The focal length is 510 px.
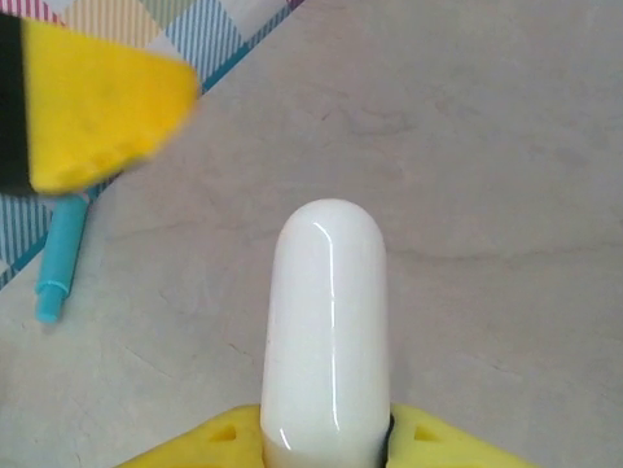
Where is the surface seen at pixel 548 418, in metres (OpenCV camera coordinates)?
(0.123, 0.095, 0.258)

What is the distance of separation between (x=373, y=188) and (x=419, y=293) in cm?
11.2

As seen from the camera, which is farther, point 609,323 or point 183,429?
point 183,429

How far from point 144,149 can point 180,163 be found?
0.423 m

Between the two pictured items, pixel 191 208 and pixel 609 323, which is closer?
pixel 609 323

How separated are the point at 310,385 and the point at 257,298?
33.0 cm

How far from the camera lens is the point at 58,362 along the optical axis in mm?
470

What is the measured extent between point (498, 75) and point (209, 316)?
0.314 meters

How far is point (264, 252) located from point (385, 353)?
1.153 feet

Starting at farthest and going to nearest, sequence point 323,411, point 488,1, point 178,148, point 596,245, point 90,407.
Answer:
point 178,148
point 488,1
point 90,407
point 596,245
point 323,411

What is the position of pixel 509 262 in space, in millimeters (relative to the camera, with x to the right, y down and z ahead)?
(126, 18, 321)

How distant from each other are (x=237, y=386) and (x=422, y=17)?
415mm

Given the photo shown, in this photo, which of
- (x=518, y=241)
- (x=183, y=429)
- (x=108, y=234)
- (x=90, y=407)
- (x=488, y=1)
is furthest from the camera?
(x=108, y=234)

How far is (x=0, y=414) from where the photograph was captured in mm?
463

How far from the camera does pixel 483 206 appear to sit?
0.356m

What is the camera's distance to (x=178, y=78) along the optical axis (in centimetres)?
16.6

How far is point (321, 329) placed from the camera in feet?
0.264

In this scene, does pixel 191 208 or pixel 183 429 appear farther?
pixel 191 208

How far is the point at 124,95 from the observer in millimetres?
165

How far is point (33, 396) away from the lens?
0.457 meters

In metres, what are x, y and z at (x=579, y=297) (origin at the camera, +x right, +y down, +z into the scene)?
(0.154, 0.036, 0.288)

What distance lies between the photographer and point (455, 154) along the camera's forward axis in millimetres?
398

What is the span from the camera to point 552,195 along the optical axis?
33.7 centimetres
